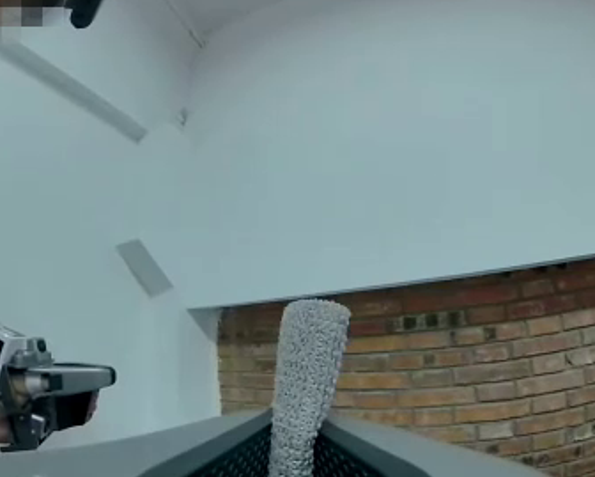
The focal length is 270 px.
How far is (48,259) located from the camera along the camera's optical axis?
642 mm

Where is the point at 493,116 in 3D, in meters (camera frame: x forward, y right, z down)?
(0.712, 0.606, -0.402)

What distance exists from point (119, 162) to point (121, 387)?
33.30 inches

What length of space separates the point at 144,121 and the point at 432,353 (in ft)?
4.609

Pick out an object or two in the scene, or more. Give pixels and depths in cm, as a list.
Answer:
- grey textured cloth (303, 405): 7.6 cm

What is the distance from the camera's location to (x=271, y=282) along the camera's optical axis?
32.37 inches

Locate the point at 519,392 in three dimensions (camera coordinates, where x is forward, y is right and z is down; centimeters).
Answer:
(56.4, 65.9, 42.5)

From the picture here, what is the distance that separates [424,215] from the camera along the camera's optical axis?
70.7cm

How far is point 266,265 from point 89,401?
0.630m

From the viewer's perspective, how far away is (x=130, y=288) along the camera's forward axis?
87.1cm

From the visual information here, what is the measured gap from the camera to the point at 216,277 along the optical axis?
0.911 meters

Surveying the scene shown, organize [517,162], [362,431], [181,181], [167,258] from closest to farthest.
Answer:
[362,431] < [517,162] < [167,258] < [181,181]

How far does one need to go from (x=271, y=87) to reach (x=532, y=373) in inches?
55.44

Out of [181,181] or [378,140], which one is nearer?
[378,140]

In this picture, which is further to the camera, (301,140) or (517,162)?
(301,140)

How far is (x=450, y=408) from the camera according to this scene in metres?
0.627

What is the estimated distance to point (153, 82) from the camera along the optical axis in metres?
1.117

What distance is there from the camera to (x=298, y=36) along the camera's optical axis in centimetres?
117.2
